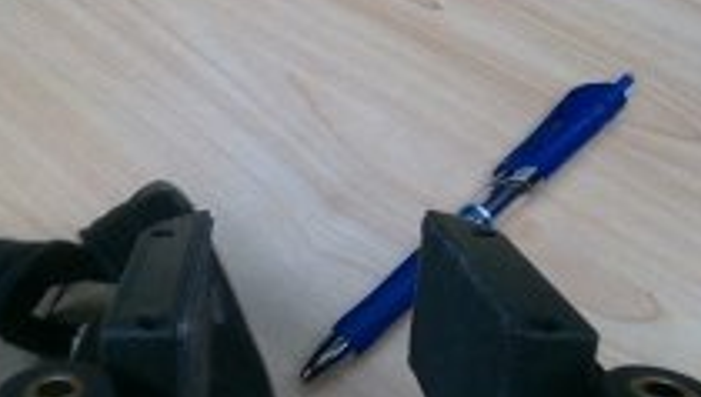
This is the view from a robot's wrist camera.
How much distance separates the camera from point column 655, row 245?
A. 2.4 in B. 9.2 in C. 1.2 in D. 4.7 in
B
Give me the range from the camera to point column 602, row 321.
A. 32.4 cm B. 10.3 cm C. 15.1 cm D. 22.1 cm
D
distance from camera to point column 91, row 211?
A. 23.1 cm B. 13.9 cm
A
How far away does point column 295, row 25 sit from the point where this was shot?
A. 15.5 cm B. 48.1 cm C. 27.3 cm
C
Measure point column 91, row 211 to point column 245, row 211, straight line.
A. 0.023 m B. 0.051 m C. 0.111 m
B
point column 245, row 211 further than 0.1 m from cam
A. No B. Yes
B
